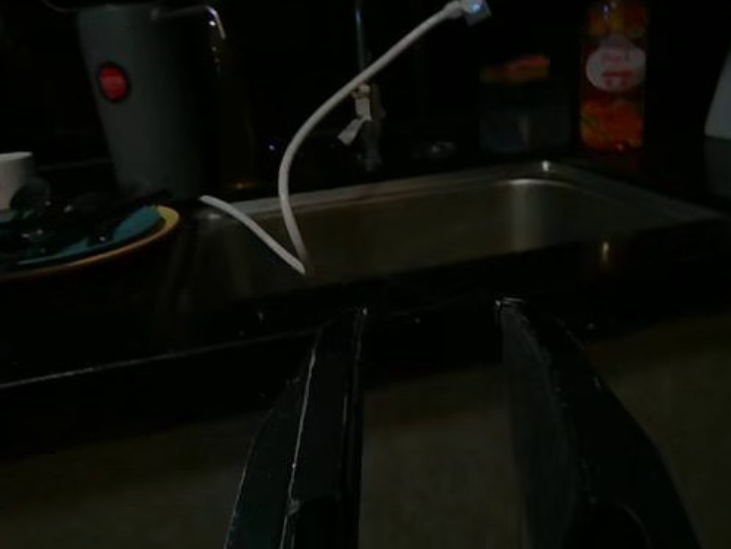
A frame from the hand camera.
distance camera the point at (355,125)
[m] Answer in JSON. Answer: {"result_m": 0.827}
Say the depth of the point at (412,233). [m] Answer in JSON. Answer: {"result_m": 0.852}
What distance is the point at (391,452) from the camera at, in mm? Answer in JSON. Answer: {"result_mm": 455}
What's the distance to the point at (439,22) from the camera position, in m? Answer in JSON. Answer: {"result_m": 0.721}
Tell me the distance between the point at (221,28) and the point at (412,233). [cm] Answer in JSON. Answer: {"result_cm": 37.3}
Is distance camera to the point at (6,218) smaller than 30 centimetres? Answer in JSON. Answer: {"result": false}
